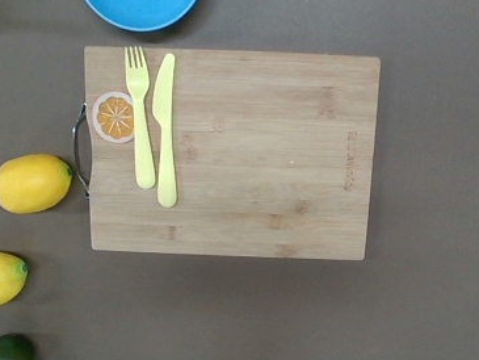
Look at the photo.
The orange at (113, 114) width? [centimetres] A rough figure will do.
5

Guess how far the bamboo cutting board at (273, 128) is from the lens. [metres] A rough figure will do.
0.58

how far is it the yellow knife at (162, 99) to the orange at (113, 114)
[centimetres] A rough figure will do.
6

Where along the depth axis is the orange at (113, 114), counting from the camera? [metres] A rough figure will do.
0.58

